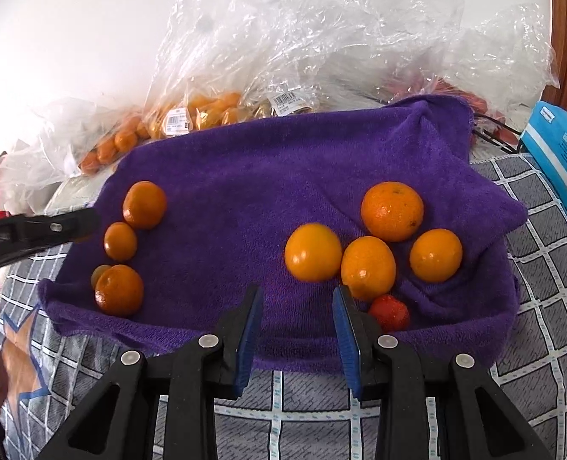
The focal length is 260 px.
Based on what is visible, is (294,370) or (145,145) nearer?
(294,370)

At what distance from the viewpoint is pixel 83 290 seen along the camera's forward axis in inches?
6.64

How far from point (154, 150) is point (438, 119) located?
296 mm

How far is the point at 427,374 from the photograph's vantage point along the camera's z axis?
0.205 feet

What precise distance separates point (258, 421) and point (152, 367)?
0.081 m

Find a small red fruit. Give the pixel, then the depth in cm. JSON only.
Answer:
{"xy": [389, 312], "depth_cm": 11.7}

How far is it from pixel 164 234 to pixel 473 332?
22.8 centimetres

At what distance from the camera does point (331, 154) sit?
0.230 metres

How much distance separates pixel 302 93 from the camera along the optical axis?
0.813 ft

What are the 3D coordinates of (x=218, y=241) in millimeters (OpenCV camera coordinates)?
(-49, 9, 194)

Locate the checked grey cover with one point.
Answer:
(548, 318)

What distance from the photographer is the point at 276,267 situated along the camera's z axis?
0.170 meters

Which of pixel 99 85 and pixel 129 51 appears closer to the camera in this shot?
pixel 129 51

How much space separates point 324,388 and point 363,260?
7.3 centimetres

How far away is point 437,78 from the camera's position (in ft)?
0.666

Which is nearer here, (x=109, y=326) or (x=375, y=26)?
(x=109, y=326)

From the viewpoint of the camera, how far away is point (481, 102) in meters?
0.214

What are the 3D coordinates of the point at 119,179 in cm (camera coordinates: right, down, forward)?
(-17.9, -5.4, 24.1)

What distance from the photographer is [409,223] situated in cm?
14.4
